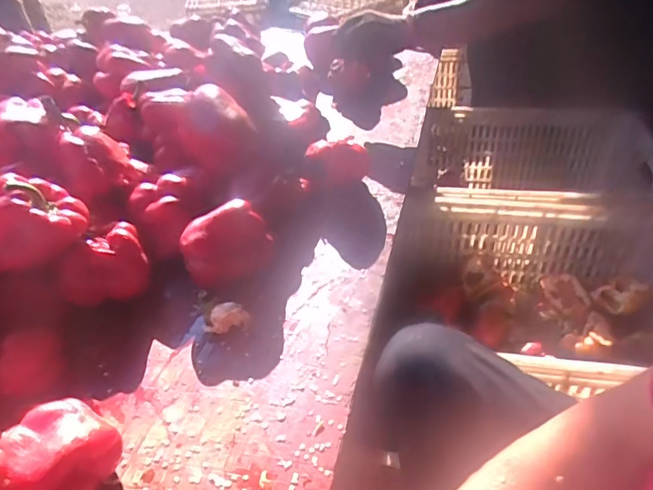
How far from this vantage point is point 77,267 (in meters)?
0.582

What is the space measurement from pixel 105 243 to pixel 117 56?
460 mm

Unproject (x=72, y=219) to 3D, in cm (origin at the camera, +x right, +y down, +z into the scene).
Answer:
(-27.6, -2.7, 56.1)

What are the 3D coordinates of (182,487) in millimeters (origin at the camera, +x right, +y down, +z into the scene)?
(-128, 218, 437)

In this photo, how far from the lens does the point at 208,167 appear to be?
725 mm

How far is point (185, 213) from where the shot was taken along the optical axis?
2.192 ft

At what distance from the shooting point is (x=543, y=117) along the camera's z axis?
106.5 centimetres

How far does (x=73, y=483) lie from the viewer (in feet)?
1.326

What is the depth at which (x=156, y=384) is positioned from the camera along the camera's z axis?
20.81 inches

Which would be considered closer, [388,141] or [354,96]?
[388,141]

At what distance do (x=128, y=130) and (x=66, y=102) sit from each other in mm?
170

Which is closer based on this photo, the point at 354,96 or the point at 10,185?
the point at 10,185

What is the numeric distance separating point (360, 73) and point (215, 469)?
32.62 inches

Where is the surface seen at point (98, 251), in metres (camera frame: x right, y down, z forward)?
(-0.262, 0.009, 0.589)

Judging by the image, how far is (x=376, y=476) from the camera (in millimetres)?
487

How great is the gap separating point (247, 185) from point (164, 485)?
420 mm

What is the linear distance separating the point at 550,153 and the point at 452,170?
10.14 inches

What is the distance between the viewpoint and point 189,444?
18.46 inches

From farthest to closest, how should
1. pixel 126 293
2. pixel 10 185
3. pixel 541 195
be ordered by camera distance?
1. pixel 541 195
2. pixel 126 293
3. pixel 10 185

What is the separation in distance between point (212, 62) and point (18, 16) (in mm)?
1727

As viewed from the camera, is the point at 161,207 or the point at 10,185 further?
the point at 161,207

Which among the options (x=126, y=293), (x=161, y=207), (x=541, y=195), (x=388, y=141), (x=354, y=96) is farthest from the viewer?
(x=354, y=96)

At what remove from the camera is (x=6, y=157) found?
667 millimetres
